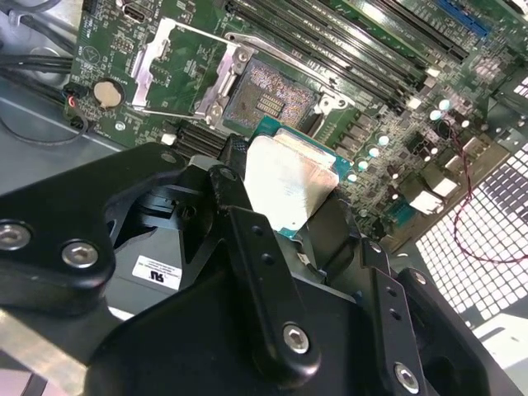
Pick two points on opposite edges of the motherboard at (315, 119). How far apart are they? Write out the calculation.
Real span ≈ 31.7 cm
Opposite edges: (89, 119), (487, 119)
Span in the image = 487 - 89 = 398 px
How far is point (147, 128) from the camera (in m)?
0.27
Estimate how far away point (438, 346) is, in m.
0.09
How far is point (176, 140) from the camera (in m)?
0.27
